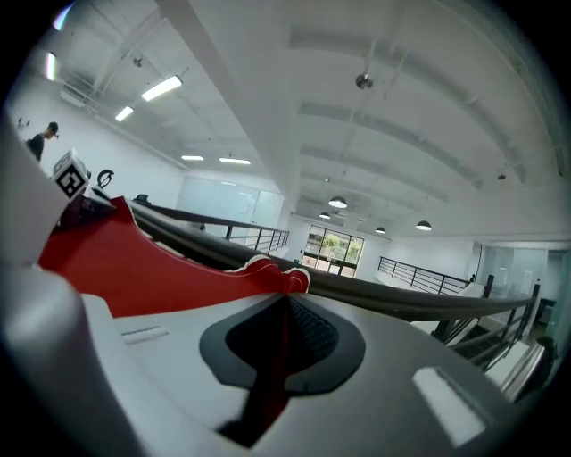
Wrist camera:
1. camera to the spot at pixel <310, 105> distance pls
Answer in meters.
~2.24 m
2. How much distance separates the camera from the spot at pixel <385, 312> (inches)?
~9 in
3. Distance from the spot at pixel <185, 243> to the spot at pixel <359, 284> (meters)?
~0.45 m
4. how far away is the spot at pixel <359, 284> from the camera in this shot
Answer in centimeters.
~27 cm
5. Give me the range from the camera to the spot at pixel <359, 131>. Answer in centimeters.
~246 cm
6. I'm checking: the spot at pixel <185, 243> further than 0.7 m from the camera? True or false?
false
